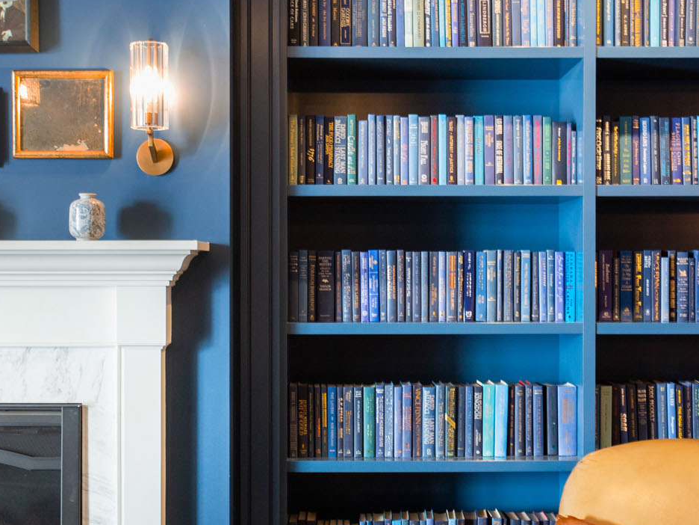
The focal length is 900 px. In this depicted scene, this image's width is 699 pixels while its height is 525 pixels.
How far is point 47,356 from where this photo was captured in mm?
2593

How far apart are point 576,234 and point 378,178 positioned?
65cm

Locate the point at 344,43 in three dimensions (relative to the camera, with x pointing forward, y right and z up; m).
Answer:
(2.91, -0.02, 0.68)

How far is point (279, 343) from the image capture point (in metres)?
2.77

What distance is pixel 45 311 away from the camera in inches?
102

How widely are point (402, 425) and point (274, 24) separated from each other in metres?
1.30

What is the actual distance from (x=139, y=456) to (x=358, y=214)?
113 centimetres

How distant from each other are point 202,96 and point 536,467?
1.53m

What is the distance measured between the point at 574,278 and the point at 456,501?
0.88m

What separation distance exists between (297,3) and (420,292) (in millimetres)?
983

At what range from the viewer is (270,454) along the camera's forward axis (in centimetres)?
275

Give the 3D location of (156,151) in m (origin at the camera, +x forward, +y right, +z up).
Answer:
(2.65, -0.57, 0.32)

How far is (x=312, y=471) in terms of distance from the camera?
9.30ft

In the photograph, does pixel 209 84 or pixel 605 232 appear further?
pixel 605 232

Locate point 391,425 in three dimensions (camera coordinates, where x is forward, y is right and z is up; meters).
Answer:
(2.82, 0.13, -0.51)

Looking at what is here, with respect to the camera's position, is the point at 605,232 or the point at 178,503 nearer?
the point at 178,503

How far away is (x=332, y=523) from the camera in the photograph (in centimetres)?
283

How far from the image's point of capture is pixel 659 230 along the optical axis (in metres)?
3.18

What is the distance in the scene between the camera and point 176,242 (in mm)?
2491

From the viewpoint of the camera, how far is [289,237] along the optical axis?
302 centimetres
